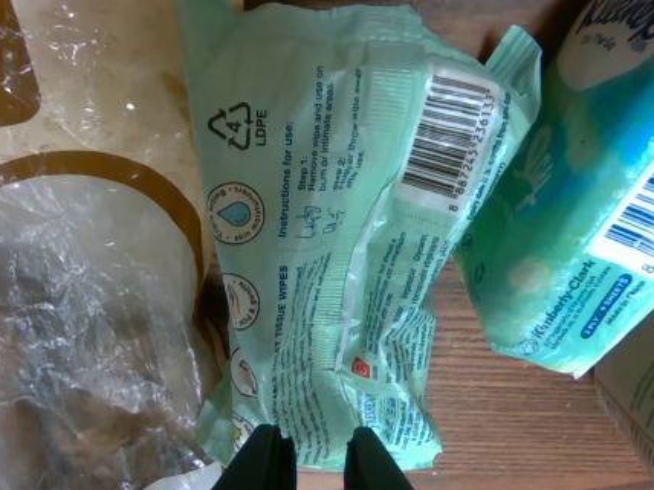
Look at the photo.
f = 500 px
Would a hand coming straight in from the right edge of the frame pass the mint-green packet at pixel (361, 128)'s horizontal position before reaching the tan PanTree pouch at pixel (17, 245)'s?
Yes.
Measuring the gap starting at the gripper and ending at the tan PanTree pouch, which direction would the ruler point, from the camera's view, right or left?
Left.
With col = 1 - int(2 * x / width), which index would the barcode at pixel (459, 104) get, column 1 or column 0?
Column 0.
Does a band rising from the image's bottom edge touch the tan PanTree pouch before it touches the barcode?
Yes.
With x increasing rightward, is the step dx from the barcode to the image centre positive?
No.
